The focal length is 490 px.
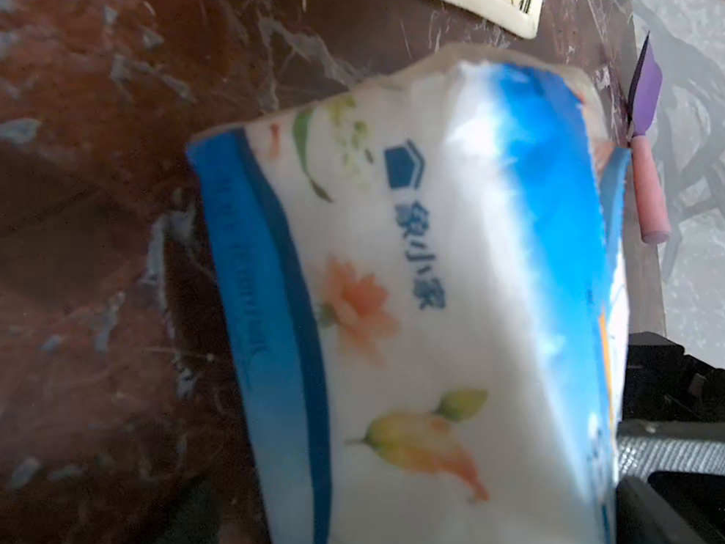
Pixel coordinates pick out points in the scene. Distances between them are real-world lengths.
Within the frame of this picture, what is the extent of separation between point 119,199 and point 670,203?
25.93 inches

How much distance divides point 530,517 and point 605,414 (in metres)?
0.02

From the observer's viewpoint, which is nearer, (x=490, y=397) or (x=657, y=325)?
(x=490, y=397)

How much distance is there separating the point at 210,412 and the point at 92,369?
0.03m

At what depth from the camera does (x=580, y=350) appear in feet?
0.25

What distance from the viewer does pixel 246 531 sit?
0.12 meters

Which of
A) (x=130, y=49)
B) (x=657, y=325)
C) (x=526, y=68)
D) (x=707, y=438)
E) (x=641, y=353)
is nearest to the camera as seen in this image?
(x=526, y=68)

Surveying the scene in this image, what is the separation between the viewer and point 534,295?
0.239 ft

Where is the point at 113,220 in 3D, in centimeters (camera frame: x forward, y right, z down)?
(9.4, -4.4, -0.9)

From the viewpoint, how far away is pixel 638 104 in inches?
17.78

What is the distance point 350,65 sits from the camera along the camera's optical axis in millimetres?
143

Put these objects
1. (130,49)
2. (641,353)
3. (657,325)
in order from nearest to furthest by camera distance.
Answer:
(130,49), (641,353), (657,325)

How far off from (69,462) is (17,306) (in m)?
0.03

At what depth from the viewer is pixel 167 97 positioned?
10.1cm

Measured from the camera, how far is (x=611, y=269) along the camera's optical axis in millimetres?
84

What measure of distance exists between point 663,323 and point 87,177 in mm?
620

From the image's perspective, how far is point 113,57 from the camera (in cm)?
9.3

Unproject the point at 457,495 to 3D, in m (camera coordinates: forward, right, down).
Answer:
(0.082, 0.016, 0.033)

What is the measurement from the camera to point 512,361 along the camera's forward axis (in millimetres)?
75

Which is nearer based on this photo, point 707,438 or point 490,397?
point 490,397

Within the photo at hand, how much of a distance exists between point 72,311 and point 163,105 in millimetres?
40

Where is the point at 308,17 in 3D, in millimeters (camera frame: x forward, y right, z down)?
(130, -14, -64)

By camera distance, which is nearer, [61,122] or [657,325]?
[61,122]
